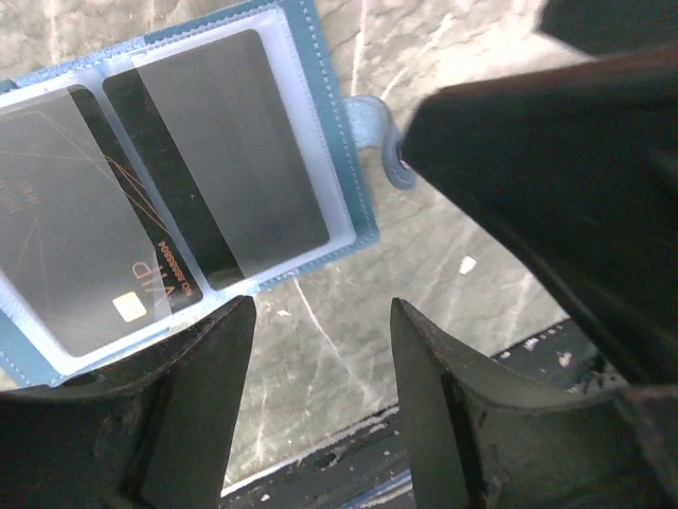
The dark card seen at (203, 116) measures 2.1 inches across.
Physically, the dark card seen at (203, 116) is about 3.4 inches in length.
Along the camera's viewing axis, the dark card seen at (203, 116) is 5.8 inches out.
